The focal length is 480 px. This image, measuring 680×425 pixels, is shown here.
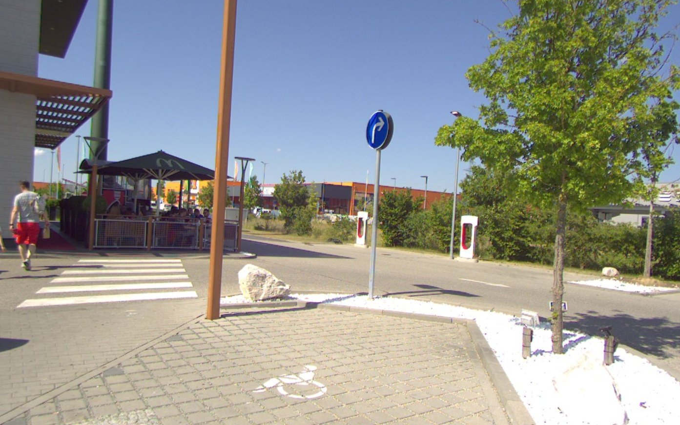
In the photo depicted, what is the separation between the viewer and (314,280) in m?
9.76

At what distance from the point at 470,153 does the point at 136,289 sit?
18.0 ft

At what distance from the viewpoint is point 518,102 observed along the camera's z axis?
204 inches

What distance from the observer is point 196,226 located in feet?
47.6

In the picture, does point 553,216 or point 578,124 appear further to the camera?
point 553,216

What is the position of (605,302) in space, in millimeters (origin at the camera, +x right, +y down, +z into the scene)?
(5076, 1683, 9823)

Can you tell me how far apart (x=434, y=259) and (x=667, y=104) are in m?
8.53

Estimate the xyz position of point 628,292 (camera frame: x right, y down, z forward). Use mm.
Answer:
(6996, 1875, 12502)

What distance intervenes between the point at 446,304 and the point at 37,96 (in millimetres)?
11704

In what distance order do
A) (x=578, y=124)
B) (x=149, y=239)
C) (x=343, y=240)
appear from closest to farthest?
(x=578, y=124) < (x=149, y=239) < (x=343, y=240)

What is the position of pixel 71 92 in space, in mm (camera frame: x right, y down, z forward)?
(-6823, -2923, 11642)

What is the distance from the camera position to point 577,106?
4.54m

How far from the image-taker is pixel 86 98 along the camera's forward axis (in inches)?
483

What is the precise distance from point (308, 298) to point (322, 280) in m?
2.19

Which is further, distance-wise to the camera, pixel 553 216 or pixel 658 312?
pixel 658 312

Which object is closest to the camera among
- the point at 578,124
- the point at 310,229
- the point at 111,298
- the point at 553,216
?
the point at 578,124

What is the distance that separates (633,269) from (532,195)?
14.9m

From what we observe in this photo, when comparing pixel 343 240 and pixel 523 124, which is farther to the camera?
pixel 343 240

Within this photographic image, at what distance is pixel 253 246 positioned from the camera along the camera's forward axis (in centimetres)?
1836

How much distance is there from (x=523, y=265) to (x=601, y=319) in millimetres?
11192

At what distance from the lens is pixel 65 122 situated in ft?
55.5

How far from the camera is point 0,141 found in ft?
37.3

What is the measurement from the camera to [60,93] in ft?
38.2
